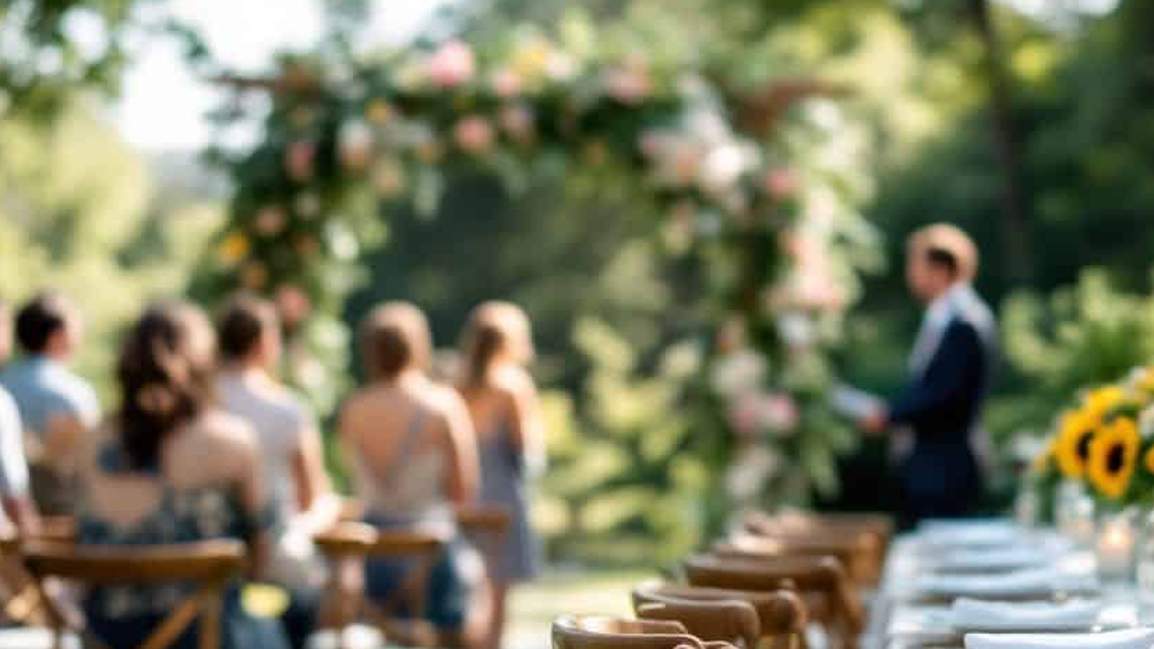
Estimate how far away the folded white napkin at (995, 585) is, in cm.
427.7
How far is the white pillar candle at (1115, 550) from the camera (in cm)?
450.0
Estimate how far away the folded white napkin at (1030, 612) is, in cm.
346.3
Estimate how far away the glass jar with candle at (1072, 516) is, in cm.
556.2
